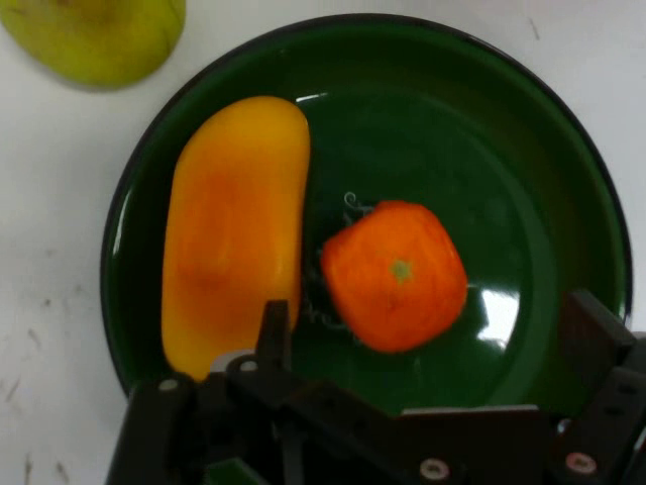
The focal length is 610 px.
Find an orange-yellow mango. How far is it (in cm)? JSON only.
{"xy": [234, 226], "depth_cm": 24.2}
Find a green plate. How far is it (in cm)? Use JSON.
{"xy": [504, 131], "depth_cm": 28.0}
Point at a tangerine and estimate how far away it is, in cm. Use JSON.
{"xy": [396, 274], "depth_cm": 23.6}
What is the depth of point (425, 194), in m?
0.285
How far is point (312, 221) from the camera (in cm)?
28.6
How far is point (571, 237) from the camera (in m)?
0.272
